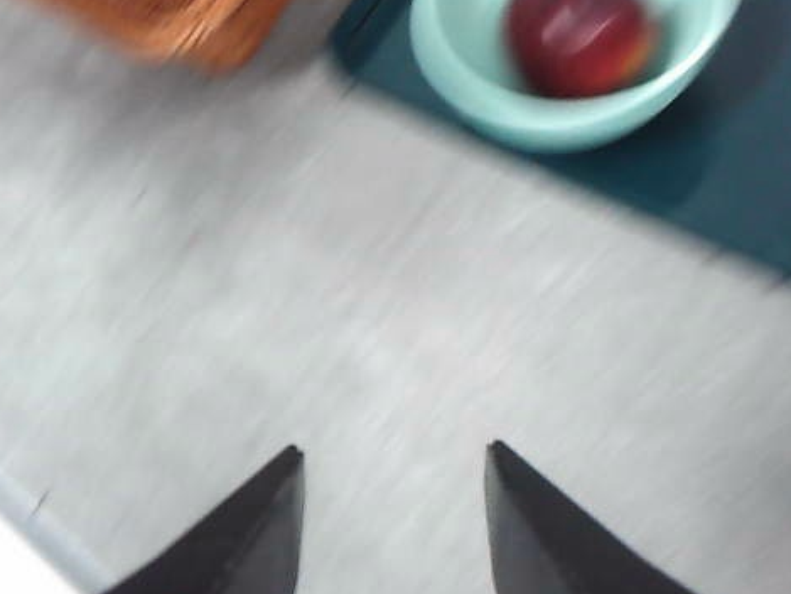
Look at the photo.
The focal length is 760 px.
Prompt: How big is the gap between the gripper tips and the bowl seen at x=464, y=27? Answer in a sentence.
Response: The bowl seen at x=464, y=27 is located 255 millimetres from the end effector's fingertips.

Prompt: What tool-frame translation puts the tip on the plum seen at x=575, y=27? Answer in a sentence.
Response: Along the gripper's own axes, the plum seen at x=575, y=27 is offset from the fingertips by 70 millimetres right, 59 millimetres up and 205 millimetres forward.

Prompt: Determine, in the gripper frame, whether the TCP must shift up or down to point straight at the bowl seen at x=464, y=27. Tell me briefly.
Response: Move up.

